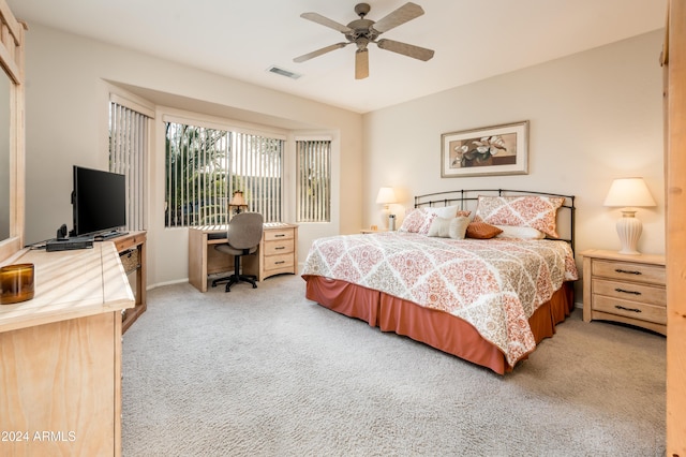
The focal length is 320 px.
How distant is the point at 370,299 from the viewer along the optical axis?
9.45 feet

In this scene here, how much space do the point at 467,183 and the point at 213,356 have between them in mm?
3684

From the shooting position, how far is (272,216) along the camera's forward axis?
5430 millimetres

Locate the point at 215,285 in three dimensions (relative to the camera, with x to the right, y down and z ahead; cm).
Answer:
(-167, 75, 421)

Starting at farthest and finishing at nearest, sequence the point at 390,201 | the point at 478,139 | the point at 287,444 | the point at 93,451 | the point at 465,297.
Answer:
the point at 390,201
the point at 478,139
the point at 465,297
the point at 287,444
the point at 93,451

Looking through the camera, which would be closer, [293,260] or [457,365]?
[457,365]

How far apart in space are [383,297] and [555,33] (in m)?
2.98

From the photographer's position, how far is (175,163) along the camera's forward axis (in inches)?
172

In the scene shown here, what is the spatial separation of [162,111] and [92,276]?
11.9 ft

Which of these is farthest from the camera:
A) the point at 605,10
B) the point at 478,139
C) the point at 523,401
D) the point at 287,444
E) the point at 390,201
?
the point at 390,201

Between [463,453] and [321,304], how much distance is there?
2174 millimetres

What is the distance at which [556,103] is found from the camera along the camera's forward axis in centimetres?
359

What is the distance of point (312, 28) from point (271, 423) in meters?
3.18

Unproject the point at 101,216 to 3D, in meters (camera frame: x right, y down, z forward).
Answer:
(-2.09, -0.11, 2.77)

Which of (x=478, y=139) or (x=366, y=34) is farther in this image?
(x=478, y=139)

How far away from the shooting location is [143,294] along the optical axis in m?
3.25

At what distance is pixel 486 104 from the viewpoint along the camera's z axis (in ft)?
13.6

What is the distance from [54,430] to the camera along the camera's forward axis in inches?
37.4

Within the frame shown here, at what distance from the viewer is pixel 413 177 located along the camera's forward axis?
16.5 feet

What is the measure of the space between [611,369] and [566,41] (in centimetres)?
302

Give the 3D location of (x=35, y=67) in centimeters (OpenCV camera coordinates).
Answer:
(-279, -147, 290)

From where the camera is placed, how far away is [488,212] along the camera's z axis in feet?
12.8

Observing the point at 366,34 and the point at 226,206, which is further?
the point at 226,206
